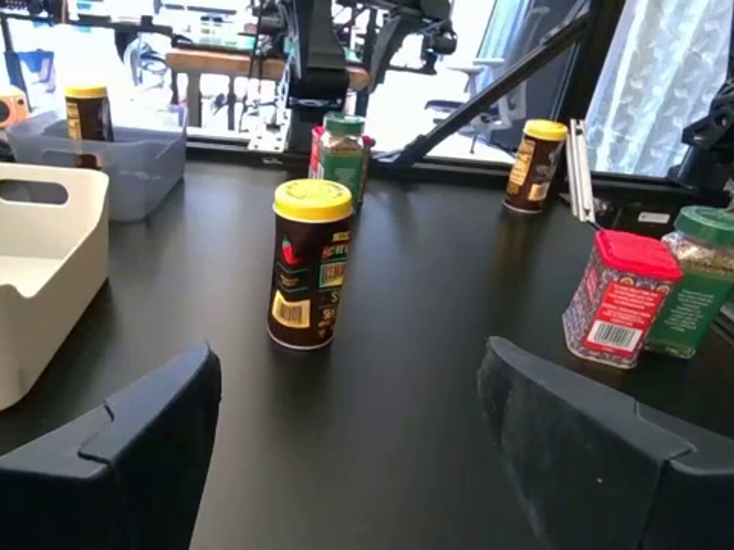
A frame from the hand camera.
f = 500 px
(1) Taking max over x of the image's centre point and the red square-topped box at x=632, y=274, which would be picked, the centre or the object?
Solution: the object
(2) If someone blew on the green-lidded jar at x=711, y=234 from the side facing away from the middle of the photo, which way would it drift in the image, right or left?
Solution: left
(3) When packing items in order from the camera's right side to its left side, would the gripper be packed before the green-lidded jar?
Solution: no
